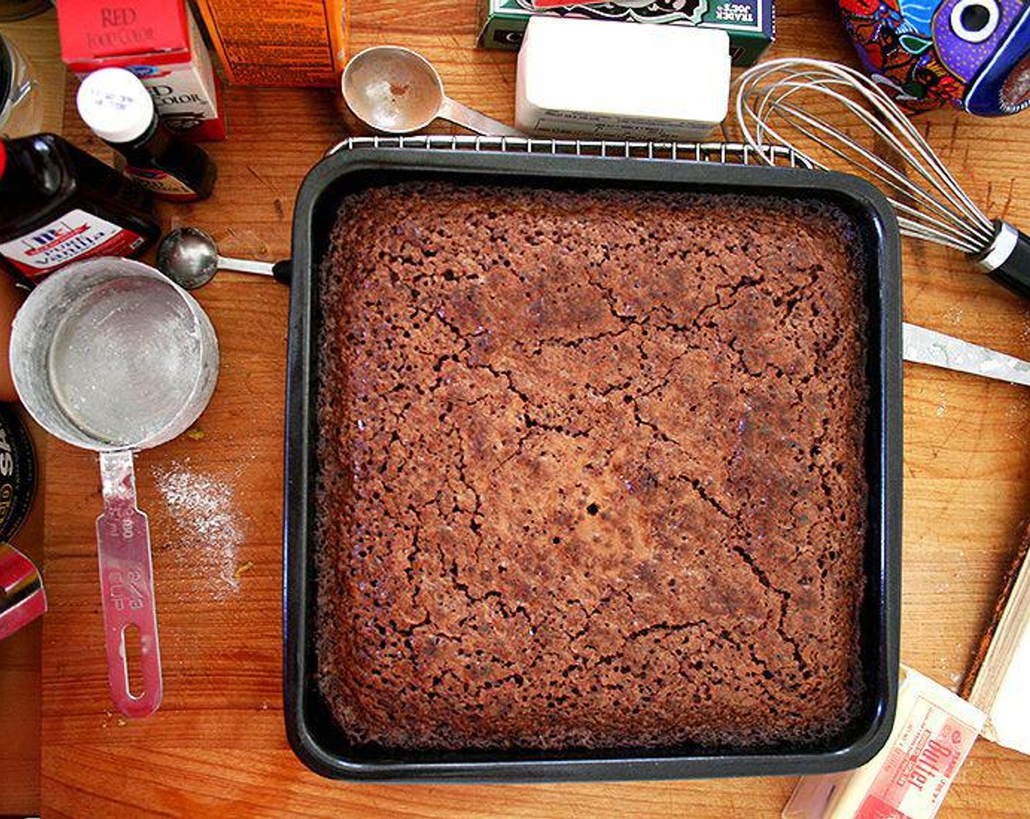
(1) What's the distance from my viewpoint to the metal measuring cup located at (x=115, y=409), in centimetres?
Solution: 56.4 cm, roughly.
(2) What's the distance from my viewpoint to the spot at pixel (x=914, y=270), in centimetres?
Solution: 60.3 cm, roughly.
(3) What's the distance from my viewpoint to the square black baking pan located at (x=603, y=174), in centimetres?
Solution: 52.6 cm, roughly.
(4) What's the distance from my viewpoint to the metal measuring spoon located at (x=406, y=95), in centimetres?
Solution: 58.9 cm, roughly.
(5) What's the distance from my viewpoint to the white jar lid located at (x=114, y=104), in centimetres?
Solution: 49.9 cm, roughly.
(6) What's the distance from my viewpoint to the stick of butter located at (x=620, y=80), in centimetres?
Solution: 55.9 cm, roughly.
